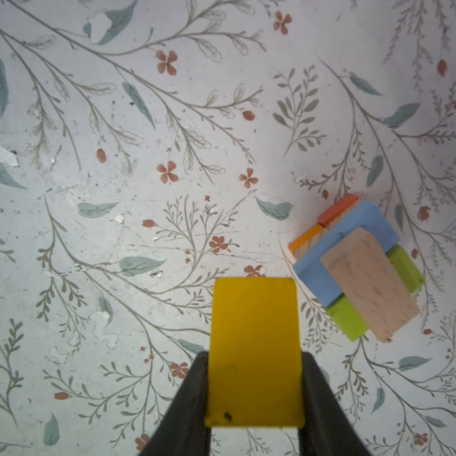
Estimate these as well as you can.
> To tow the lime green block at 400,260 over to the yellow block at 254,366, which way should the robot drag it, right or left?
left
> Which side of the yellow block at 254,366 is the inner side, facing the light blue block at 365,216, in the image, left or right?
right
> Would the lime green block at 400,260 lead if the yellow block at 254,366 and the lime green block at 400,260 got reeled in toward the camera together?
no
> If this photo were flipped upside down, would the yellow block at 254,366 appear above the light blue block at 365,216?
yes
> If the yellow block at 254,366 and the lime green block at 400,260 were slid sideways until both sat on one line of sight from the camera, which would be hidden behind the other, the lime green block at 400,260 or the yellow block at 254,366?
the lime green block
